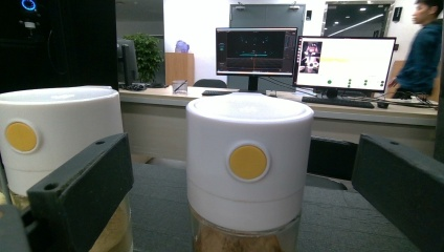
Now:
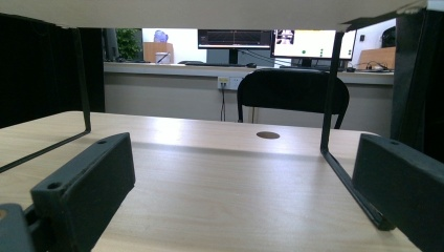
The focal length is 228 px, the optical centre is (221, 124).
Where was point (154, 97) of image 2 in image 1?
[170, 127]
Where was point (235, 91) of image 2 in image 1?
hidden
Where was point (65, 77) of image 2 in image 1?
hidden
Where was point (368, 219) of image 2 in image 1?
out of view
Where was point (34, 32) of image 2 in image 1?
[55, 69]
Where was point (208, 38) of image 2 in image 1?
[227, 64]
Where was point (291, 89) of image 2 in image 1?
[314, 155]
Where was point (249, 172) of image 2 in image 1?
out of view
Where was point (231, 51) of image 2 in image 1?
[251, 78]
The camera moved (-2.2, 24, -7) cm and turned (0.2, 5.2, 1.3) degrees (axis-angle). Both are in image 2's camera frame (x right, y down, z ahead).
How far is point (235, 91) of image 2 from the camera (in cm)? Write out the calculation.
In image 1: hidden, so can't triangulate
Depth ≈ 158.7 cm
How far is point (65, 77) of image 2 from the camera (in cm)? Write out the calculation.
In image 1: hidden, so can't triangulate
Depth ≈ 137.4 cm
